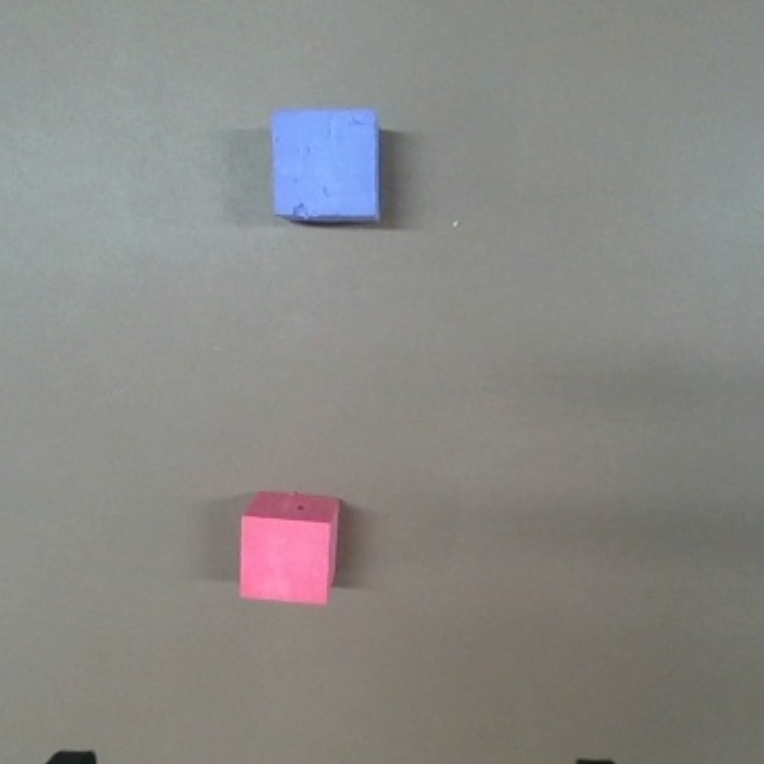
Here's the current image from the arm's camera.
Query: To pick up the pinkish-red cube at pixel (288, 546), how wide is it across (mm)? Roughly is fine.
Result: Approximately 64 mm.
